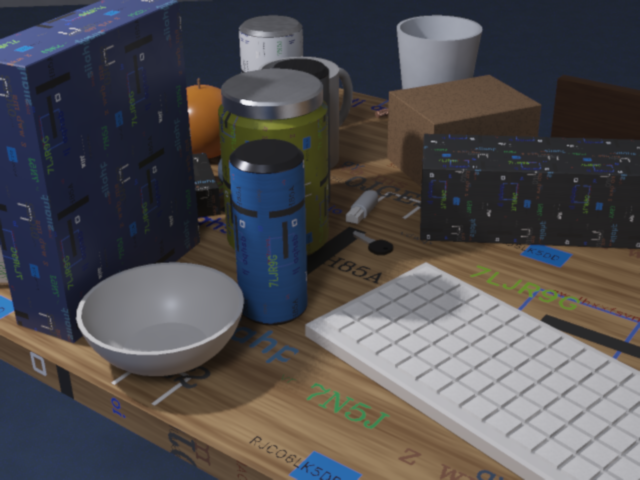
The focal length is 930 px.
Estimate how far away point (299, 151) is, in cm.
66.1
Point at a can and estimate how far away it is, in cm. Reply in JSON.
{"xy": [270, 229], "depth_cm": 66.1}
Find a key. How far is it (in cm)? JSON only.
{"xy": [375, 244], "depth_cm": 80.5}
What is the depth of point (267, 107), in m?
0.71
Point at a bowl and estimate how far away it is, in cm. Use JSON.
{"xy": [161, 317], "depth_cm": 70.5}
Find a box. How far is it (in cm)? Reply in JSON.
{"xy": [92, 155], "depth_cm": 66.0}
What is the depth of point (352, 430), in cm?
60.3
